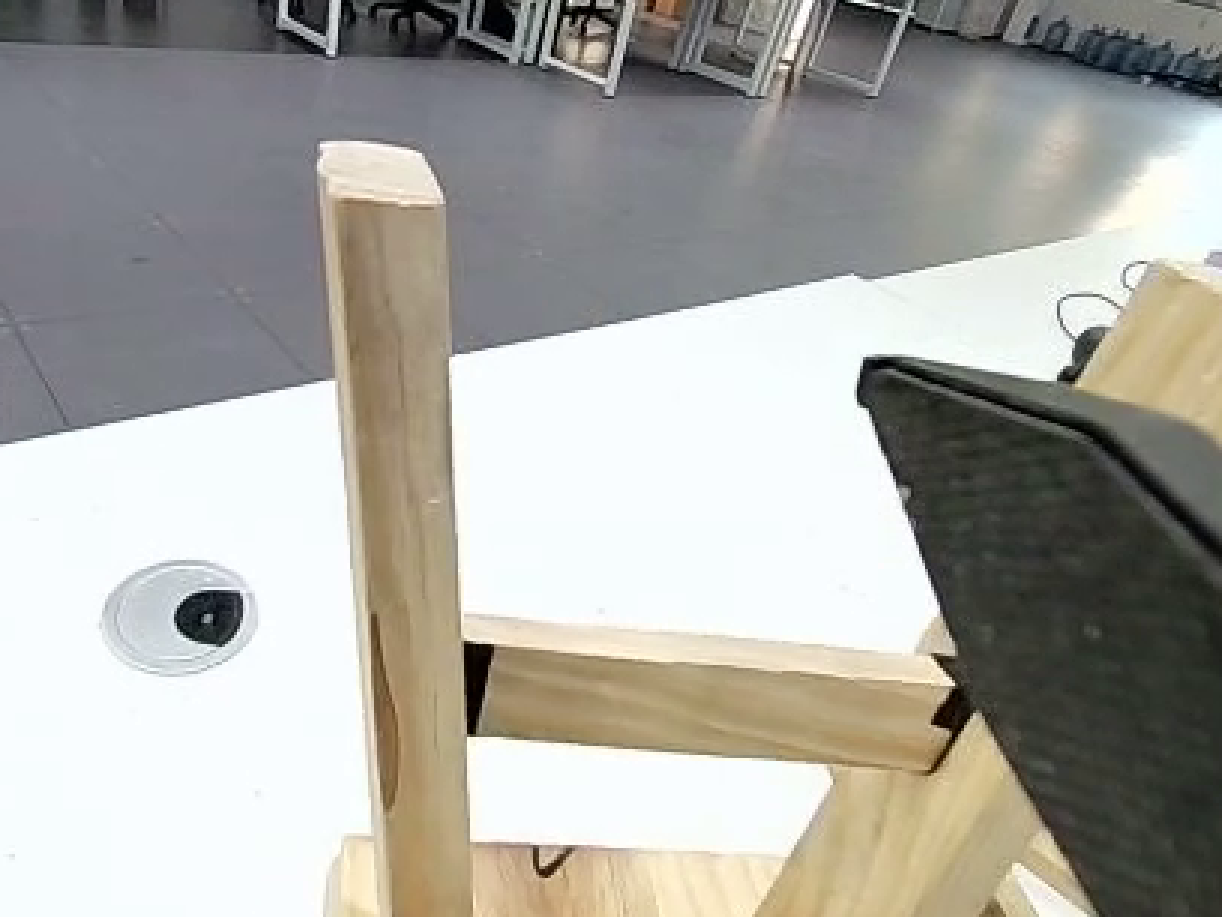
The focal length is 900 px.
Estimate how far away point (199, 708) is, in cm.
33.4
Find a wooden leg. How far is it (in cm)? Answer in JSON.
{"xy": [384, 217], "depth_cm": 10.8}
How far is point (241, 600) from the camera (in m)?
0.381
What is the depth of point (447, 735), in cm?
14.2
